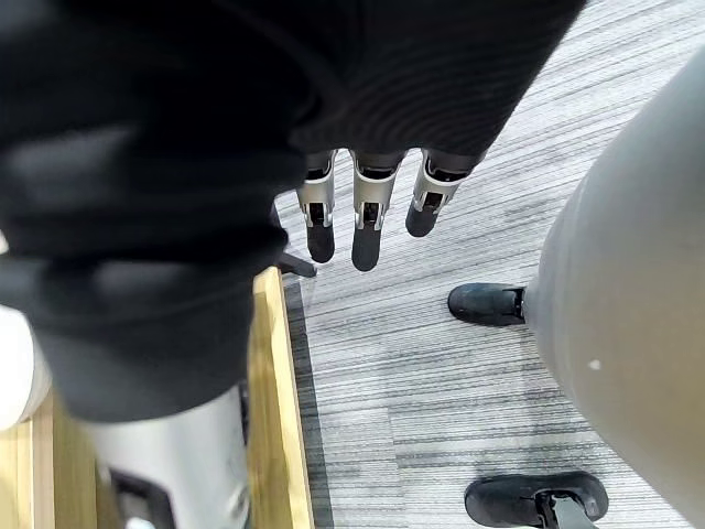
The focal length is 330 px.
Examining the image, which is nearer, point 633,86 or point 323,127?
point 323,127

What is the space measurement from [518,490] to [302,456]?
31.9 cm

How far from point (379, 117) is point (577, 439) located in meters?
0.573

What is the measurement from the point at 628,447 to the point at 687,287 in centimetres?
8.4

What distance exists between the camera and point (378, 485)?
562mm

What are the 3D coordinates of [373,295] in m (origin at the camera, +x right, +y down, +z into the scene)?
(0.056, 0.035, 0.609)

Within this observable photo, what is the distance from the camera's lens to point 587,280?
0.143m

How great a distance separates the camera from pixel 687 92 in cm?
10.0

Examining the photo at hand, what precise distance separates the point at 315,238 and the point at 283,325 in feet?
1.451

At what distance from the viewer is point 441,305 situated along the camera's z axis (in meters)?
0.560

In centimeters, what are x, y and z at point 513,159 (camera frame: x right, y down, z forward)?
(28.1, -19.4, 54.6)

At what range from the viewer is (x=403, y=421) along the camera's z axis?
1.835 feet

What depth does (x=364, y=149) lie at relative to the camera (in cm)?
7.5

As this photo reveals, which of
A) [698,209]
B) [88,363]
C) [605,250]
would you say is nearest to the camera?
[88,363]

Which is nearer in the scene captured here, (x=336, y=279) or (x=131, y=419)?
(x=131, y=419)

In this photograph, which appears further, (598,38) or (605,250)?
(598,38)

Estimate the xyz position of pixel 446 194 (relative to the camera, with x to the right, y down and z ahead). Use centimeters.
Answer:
(4.3, -3.4, 13.7)

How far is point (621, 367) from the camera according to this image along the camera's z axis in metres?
0.130

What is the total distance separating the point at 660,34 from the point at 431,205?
660mm

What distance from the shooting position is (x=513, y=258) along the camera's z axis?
0.525m

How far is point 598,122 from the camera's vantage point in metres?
0.506

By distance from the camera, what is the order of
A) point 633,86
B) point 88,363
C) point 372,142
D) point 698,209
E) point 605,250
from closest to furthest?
point 88,363 < point 372,142 < point 698,209 < point 605,250 < point 633,86
